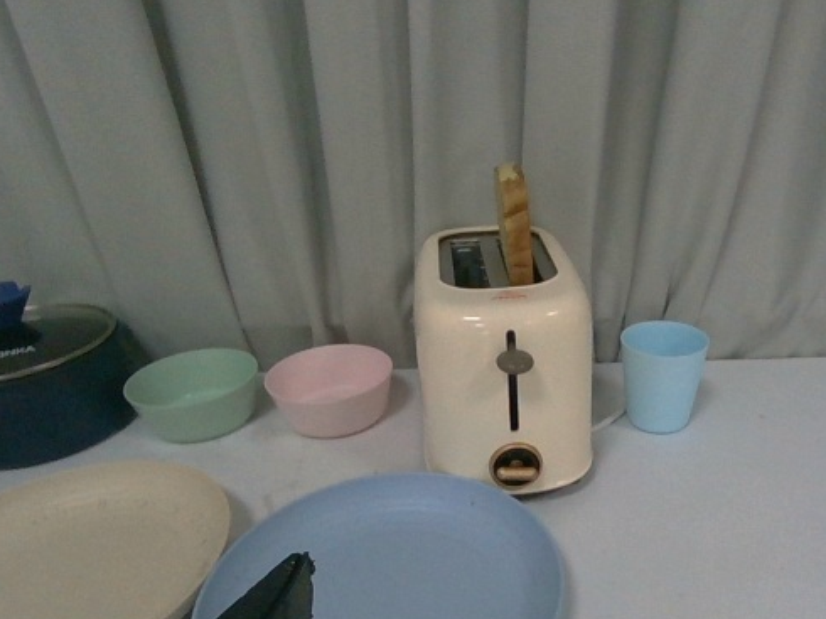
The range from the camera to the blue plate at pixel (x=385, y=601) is 17.3 inches.
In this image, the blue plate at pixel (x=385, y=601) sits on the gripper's left.
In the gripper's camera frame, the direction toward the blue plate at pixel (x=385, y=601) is down.
